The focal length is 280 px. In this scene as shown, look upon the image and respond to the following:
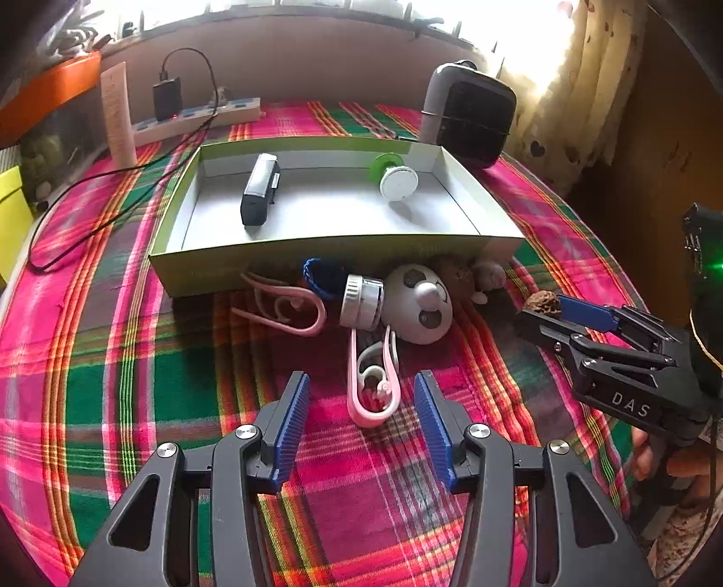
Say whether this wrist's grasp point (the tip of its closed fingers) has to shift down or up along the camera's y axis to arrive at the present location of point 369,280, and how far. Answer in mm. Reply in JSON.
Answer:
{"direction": "up", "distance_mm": 48}

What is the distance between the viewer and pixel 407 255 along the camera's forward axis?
15.7 cm

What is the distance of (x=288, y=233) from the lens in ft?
0.594

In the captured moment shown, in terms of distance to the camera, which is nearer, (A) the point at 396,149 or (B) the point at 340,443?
(B) the point at 340,443

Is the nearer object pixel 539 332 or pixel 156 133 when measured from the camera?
pixel 539 332

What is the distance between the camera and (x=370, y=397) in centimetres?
12.6

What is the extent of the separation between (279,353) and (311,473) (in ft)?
0.197

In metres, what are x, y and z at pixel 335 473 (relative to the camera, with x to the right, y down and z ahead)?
(-0.011, 0.072, 0.104)

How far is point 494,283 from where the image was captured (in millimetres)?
167

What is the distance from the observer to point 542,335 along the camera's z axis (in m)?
0.133

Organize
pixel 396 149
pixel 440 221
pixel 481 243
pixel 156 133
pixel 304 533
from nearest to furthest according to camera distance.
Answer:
1. pixel 304 533
2. pixel 481 243
3. pixel 440 221
4. pixel 396 149
5. pixel 156 133

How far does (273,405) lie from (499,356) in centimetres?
13.1

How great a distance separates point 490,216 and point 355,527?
0.228 m

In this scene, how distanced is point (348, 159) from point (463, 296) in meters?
0.175

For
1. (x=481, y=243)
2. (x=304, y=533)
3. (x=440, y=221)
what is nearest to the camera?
(x=304, y=533)

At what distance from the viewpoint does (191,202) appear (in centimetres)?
17.5

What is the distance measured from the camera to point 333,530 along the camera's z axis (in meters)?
0.088

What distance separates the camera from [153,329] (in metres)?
0.125

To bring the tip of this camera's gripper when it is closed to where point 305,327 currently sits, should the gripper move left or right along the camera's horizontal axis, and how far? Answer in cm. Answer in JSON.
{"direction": "left", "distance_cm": 2.8}

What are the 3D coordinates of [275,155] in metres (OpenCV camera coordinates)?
(-0.077, -0.137, 0.217)

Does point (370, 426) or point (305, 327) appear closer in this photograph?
point (370, 426)

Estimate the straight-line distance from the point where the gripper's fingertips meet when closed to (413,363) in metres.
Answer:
0.030

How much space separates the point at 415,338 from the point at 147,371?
0.475 ft

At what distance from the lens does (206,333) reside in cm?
13.1

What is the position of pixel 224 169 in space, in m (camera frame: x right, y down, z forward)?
(-0.126, -0.126, 0.210)

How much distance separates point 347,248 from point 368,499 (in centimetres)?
12.1

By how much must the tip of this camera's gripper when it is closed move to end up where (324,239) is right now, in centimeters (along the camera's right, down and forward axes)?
(-1.8, -6.8, 0.2)
